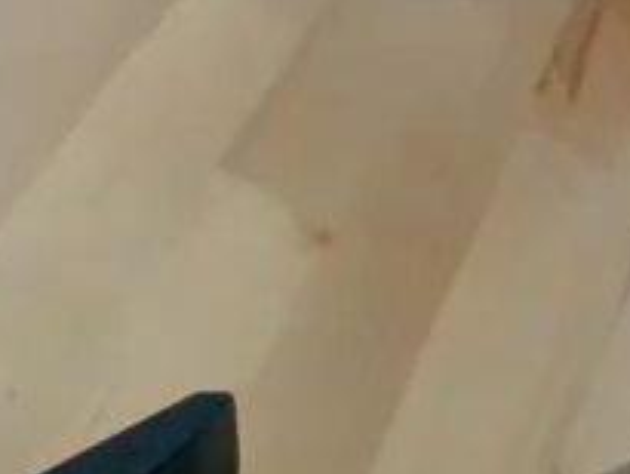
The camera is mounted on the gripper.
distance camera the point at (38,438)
12.0 inches
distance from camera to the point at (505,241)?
15.2 inches
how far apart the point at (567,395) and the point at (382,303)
3.1 inches
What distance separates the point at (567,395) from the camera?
14.3 inches
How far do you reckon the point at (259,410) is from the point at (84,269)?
2.8 inches
